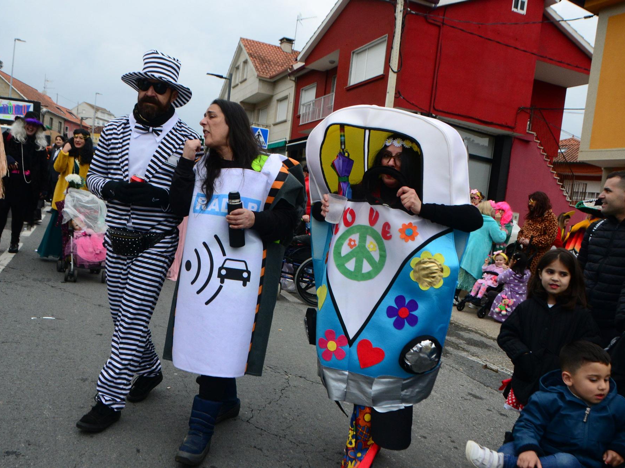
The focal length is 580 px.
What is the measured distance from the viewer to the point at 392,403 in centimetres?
271

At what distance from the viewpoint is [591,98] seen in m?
12.4

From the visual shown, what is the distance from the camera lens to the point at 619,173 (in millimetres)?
3832

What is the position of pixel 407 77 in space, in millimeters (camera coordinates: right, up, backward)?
(2842, 4695, -17407)

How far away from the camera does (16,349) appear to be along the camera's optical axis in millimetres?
4366

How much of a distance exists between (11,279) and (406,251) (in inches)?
229

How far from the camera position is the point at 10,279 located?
6.86 metres

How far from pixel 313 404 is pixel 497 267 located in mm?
5627

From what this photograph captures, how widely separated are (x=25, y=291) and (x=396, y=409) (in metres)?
5.11

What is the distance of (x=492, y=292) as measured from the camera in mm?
8719

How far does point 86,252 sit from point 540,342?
5.84 m

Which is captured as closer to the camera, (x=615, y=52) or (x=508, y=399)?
(x=508, y=399)

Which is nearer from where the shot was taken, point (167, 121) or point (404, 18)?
point (167, 121)

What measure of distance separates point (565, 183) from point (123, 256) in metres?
20.4

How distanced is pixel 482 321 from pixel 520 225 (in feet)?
37.2

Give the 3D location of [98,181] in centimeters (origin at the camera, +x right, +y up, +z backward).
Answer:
(-121, 30, -327)

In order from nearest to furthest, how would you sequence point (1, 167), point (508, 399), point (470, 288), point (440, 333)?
point (440, 333)
point (508, 399)
point (1, 167)
point (470, 288)

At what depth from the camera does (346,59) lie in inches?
812

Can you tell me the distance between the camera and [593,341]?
3.04 metres

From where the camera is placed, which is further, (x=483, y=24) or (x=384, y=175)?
(x=483, y=24)

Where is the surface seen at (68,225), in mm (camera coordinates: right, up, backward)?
(-3160, 105, -7494)

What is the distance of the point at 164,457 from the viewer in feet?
9.73

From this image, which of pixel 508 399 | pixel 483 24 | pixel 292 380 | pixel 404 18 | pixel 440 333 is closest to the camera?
pixel 440 333
